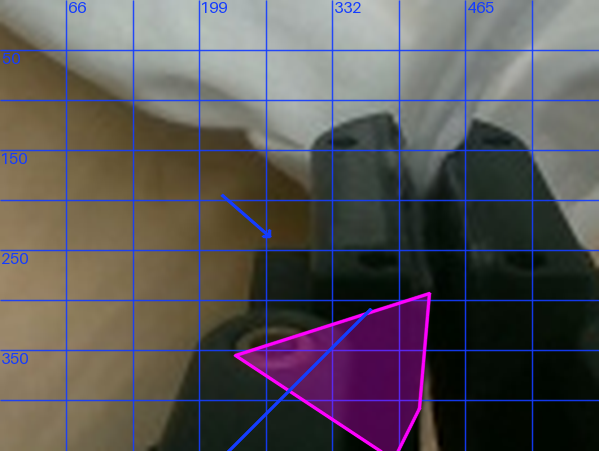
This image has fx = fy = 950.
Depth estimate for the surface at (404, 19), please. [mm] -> Around 130 mm
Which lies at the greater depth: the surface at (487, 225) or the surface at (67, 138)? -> The surface at (67, 138)
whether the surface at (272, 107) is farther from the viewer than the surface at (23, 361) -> No
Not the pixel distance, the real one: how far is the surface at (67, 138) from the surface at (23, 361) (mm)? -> Around 40 mm
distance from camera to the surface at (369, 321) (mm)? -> Around 81 mm
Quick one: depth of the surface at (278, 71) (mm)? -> Around 132 mm
